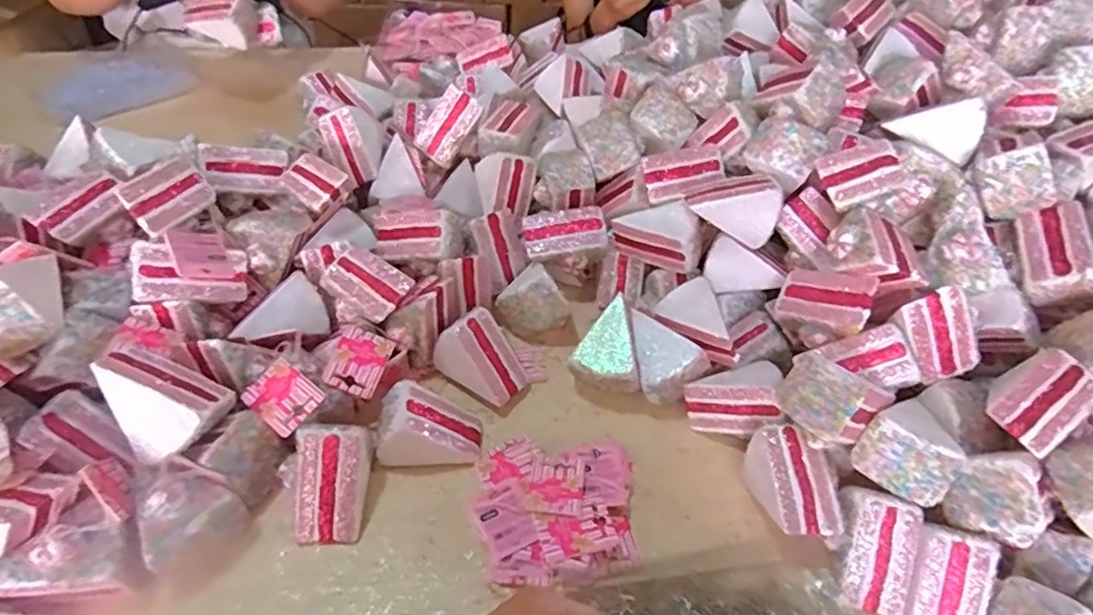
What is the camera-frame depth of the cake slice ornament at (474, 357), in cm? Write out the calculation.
Edge pixels: (449, 326), (507, 403)
Physical size parallel to the image plane ≈ 9.1 cm
Size in pixels = √((507 − 449)² + (403 − 326)²) = 96 px
Focal length ≈ 600 px
Depth = focal length × physical size ÷ size in pixels = 600 × 9.1 ÷ 96 = 56.9 cm
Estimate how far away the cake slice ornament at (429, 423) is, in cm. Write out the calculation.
Edge pixels: (377, 428), (482, 428)
Physical size parallel to the image plane ≈ 9.1 cm
Size in pixels = 482 − 377 = 105 px
Depth = focal length × physical size ÷ size in pixels = 600 × 9.1 ÷ 105 = 52.0 cm
